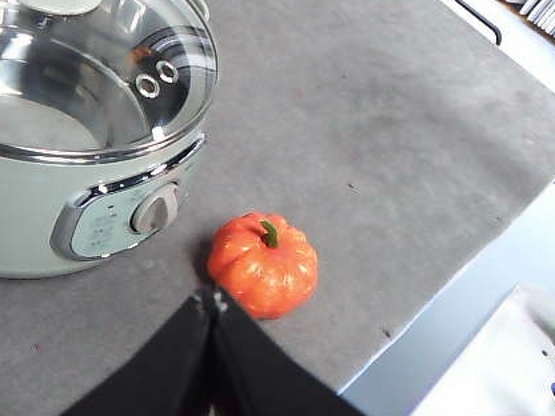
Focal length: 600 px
Is the green stem found on the right side of the jaws from the camera's view?
A) Yes B) No
A) Yes
Is the pot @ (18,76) found on the right side of the jaws from the camera's view?
A) Yes B) No
B) No
Is the knob @ (154,214) found on the right side of the jaws from the camera's view?
A) No B) Yes
A) No
